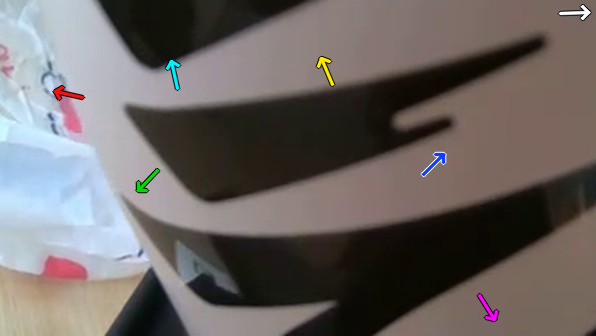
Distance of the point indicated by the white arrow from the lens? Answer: 0.037 metres
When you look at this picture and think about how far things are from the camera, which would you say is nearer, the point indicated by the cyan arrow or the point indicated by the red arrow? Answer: The point indicated by the cyan arrow
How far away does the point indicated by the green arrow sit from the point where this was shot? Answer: 0.056 metres
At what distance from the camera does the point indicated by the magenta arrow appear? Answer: 0.052 metres
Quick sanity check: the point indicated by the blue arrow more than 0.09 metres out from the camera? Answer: No
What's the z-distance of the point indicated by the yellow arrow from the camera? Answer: 0.040 metres
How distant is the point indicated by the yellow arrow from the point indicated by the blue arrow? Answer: 0.012 metres
